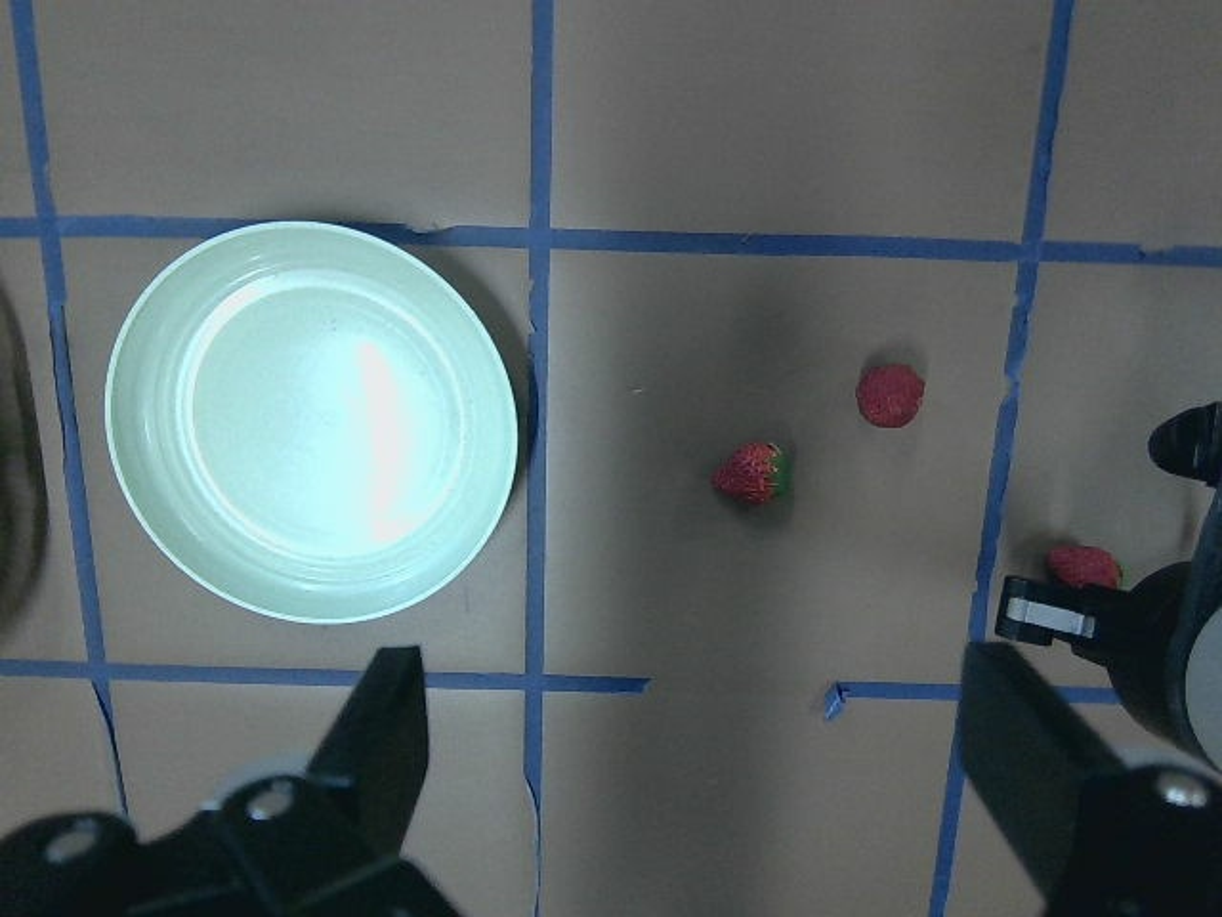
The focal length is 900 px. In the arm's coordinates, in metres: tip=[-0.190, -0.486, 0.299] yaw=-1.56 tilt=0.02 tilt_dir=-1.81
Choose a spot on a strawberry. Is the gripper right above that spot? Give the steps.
Strawberry: at (753, 476)
Going straight down, the gripper lands at: (650, 407)
Gap right in the image ≈ 0.049 m
Gap up in the image ≈ -0.030 m
Image right, in the arm's axes = (cos(yaw), sin(yaw)) = (cos(-1.56), sin(-1.56)) = (0.011, -1.000)
Image up, in the arm's axes = (-sin(yaw), cos(yaw)) = (1.000, 0.011)
Move = gap right * image right + gap up * image up = 0.049 * (0.011, -1.000) + (-0.030) * (1.000, 0.011) = (-0.029, -0.049) m
New position = tip + move = (-0.190, -0.486) + (-0.029, -0.049) = (-0.219, -0.535) m
Length of the move = sqrt((-0.029)^2 + (-0.049)^2) = 0.057 m
Lined up (within 0.02 m)? 0.057 >= 0.02, so no
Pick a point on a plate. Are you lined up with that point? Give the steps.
Plate: at (312, 419)
Going straight down, the gripper lands at: (650, 407)
Gap right in the image ≈ -0.167 m
Gap up in the image ≈ -0.002 m
Image right, in the arm's axes = (cos(yaw), sin(yaw)) = (cos(-1.56), sin(-1.56)) = (0.011, -1.000)
Image up, in the arm's axes = (-sin(yaw), cos(yaw)) = (1.000, 0.011)
Move = gap right * image right + gap up * image up = -0.167 * (0.011, -1.000) + (-0.002) * (1.000, 0.011) = (-0.004, 0.167) m
New position = tip + move = (-0.190, -0.486) + (-0.004, 0.167) = (-0.194, -0.319) m
Length of the move = sqrt((-0.004)^2 + 0.167^2) = 0.167 m
Lined up (within 0.02 m)? 0.167 >= 0.02, so no
